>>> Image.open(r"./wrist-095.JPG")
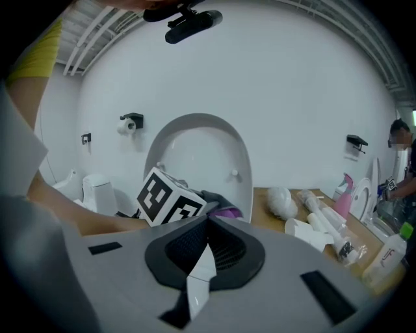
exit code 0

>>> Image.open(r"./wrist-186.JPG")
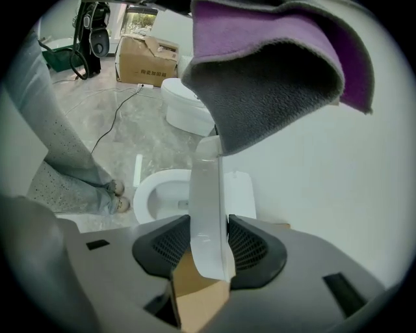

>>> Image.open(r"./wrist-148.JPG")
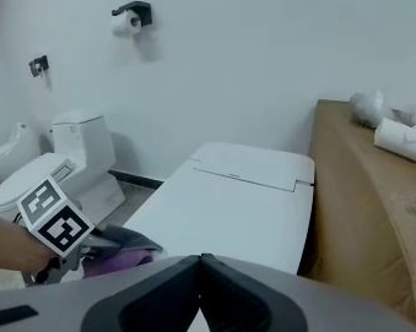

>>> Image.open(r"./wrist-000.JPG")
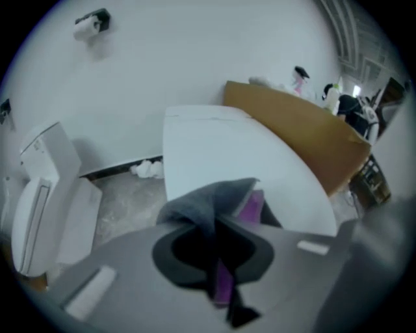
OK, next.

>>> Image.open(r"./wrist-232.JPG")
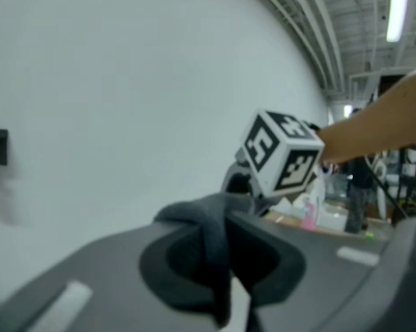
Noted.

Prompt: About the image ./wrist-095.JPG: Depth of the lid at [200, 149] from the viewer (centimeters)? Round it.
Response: Maybe 29 cm.

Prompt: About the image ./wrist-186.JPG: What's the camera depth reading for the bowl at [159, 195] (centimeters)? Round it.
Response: Looks like 55 cm.

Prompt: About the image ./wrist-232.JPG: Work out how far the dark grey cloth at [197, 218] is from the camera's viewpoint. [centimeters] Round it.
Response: The depth is 9 cm.

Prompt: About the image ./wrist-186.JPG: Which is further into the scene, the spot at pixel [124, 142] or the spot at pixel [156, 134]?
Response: The spot at pixel [156, 134] is the farther one.

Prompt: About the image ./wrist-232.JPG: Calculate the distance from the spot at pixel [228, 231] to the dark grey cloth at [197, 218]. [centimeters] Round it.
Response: That's roughly 3 cm.

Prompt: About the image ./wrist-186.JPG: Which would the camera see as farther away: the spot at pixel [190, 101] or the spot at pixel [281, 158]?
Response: The spot at pixel [190, 101] sits farther back.

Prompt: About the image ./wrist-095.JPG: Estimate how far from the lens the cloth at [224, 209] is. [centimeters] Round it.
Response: I'd say 26 cm.

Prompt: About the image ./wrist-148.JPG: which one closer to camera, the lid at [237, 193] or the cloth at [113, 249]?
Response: The cloth is nearer the lens.

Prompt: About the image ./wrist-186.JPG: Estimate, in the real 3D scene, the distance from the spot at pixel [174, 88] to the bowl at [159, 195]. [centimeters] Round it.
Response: Best guess: 86 cm.

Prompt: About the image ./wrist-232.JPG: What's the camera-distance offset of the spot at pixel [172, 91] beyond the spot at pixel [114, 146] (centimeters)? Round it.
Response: By about 7 cm.

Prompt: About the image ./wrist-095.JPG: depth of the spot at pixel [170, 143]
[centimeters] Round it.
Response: About 32 cm.

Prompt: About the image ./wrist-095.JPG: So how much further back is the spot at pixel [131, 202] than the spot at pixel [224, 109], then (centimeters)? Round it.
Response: Just about 34 cm.

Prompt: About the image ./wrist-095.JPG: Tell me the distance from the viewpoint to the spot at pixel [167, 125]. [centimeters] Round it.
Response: It's about 28 cm away.

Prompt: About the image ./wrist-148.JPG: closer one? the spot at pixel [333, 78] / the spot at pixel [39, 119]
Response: Closer: the spot at pixel [333, 78]

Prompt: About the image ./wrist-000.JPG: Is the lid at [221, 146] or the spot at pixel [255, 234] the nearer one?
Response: The spot at pixel [255, 234], I think.

